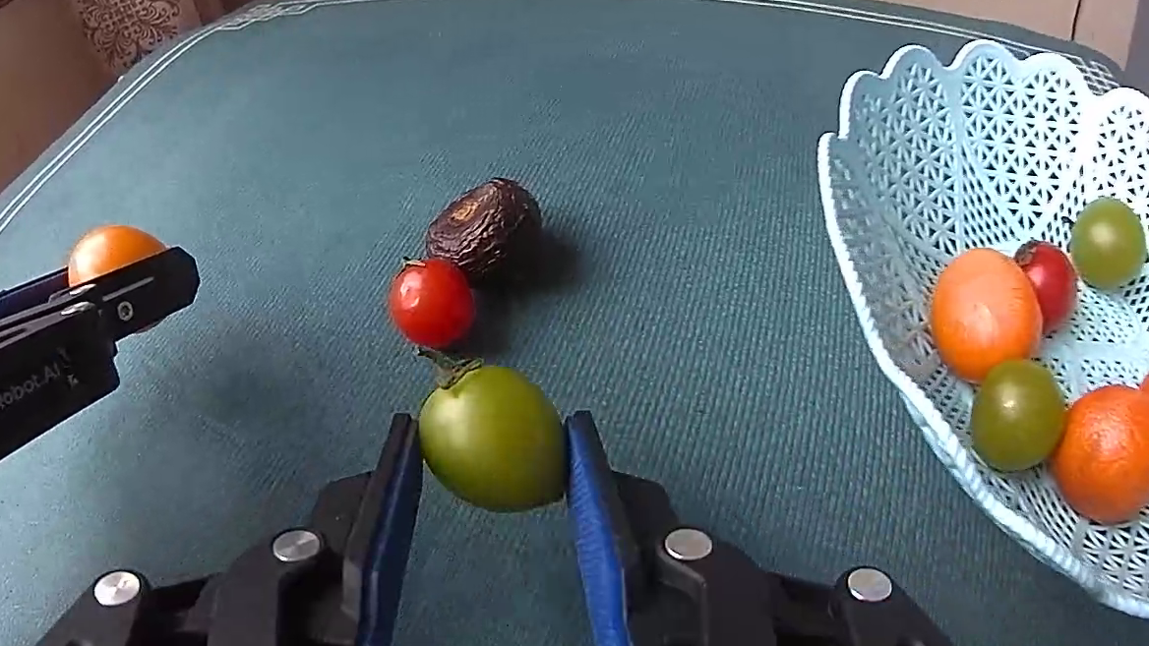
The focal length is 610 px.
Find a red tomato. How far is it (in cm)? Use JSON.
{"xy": [429, 295], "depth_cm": 17.9}
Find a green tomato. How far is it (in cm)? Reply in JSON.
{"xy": [489, 428], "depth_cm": 10.7}
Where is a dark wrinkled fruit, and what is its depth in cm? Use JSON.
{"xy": [489, 228], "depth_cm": 19.1}
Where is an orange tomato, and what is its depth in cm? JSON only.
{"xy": [987, 317], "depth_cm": 12.4}
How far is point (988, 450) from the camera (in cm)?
11.1
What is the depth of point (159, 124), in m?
0.346
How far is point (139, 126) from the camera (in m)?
0.352
